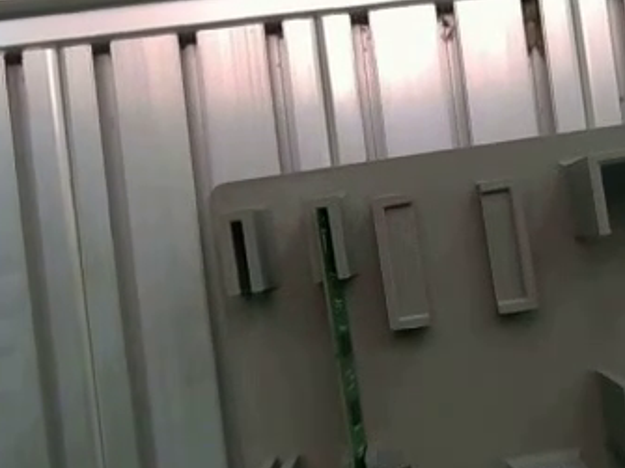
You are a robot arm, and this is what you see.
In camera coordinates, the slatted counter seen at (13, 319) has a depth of 14.0 inches.
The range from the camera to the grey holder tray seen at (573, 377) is 12.5 inches.
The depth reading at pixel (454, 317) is 12.7 inches.
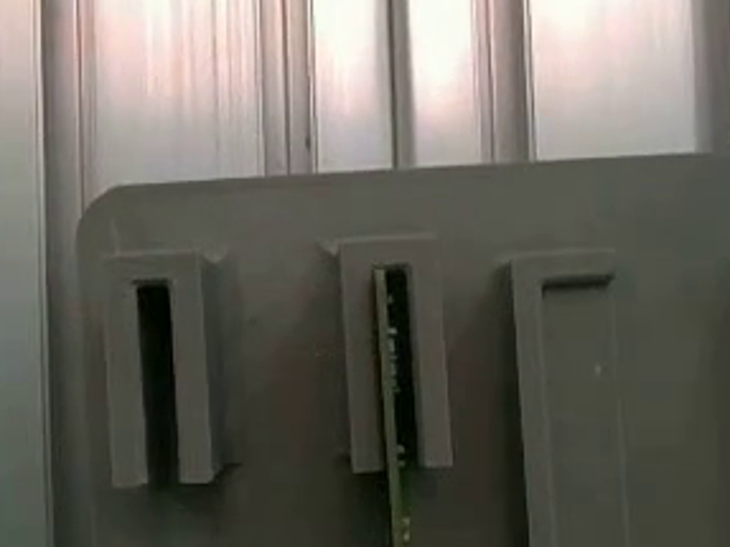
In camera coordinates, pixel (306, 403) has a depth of 6.7 inches.
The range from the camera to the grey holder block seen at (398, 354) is 6.1 inches.
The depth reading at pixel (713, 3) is 7.6 inches.
